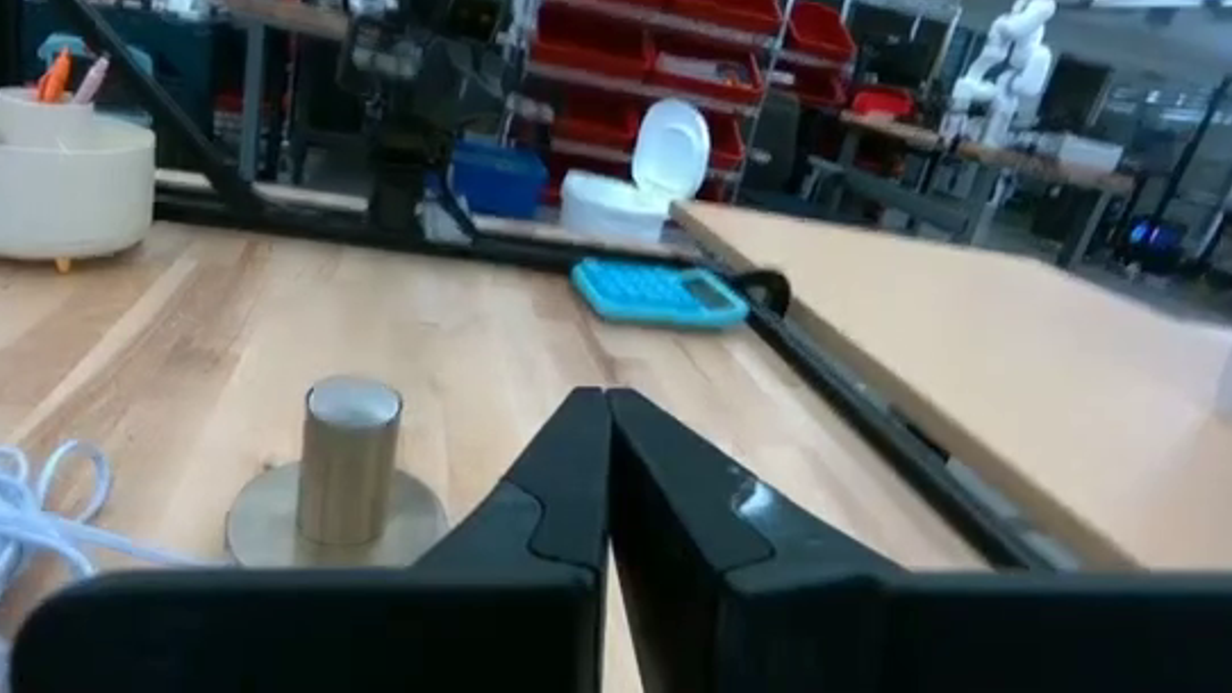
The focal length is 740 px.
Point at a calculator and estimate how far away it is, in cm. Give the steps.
Pixel: (646, 294)
Endpoints: (576, 287), (744, 303)
Apparent size = √((744 - 576)² + (303 - 287)²) = 169 px
True size ≈ 16.5 cm
Distance = focal length · true size / apparent size = 740 · 16.5 / 169 = 72.2 cm
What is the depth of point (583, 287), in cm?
71.5
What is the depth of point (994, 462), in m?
0.538
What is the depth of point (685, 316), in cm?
68.7
